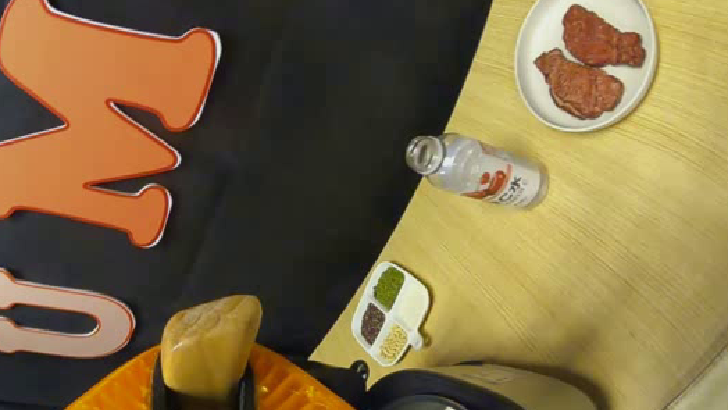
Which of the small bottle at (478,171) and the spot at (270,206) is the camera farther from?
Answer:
The spot at (270,206) is further.
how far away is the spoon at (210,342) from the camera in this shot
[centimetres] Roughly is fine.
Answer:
The camera is 11 cm from the spoon at (210,342).
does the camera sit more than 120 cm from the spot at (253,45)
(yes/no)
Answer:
No.
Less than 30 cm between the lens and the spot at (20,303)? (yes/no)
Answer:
No.
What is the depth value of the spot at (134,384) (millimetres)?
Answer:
It's about 102 mm away.
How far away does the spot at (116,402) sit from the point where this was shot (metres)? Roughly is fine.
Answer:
About 0.09 m from the camera.
